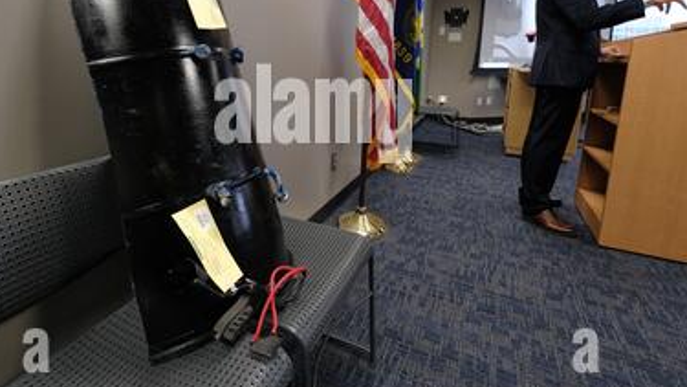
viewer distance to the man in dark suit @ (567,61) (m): 2.3
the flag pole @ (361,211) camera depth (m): 2.6
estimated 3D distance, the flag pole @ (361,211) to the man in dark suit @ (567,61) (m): 1.3
